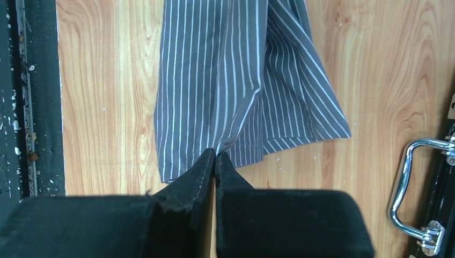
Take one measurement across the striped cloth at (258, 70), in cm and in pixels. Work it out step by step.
Physical size ≈ 15.0 cm
Opposite edges: (158, 92), (318, 58)
Size in the image = √((318 - 158)² + (92 - 58)²) = 164 px
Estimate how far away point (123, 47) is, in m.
0.214
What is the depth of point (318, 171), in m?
0.246
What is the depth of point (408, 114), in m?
0.252
